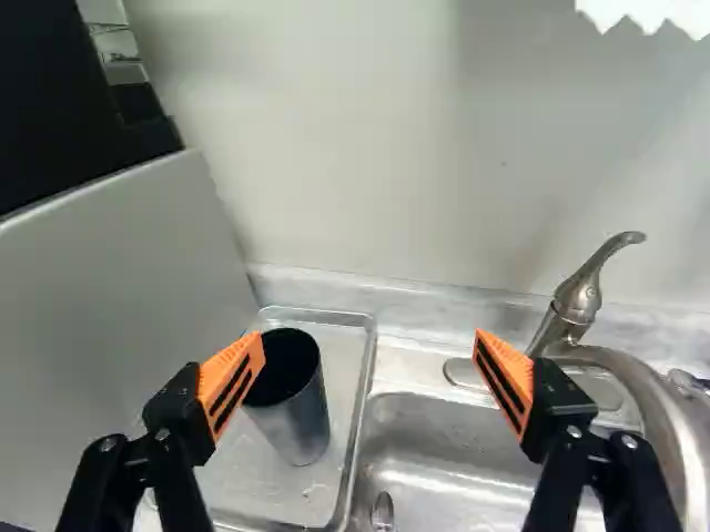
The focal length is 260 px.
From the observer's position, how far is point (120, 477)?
0.324ft

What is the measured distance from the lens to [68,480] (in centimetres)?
22.6

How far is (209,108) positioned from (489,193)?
0.41 m

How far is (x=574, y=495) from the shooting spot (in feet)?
0.27

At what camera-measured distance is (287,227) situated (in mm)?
468

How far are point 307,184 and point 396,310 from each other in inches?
10.54

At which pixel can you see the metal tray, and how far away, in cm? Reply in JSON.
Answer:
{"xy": [351, 444], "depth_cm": 34.7}

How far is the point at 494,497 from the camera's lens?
46.7 cm

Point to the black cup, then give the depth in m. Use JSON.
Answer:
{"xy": [291, 405], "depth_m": 0.237}

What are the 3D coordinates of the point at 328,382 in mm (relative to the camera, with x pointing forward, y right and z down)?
(428, -59, 171)

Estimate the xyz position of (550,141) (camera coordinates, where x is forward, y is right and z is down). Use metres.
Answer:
(0.319, 0.224, -0.165)

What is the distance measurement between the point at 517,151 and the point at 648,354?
1.385 feet

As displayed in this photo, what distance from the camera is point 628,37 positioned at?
0.25m

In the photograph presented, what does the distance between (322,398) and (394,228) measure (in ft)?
0.88

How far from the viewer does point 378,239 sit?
447 mm

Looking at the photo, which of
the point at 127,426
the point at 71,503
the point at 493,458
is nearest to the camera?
the point at 71,503

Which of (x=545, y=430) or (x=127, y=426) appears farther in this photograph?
(x=127, y=426)

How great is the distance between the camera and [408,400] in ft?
1.40

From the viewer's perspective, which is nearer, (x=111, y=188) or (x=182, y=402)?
(x=182, y=402)
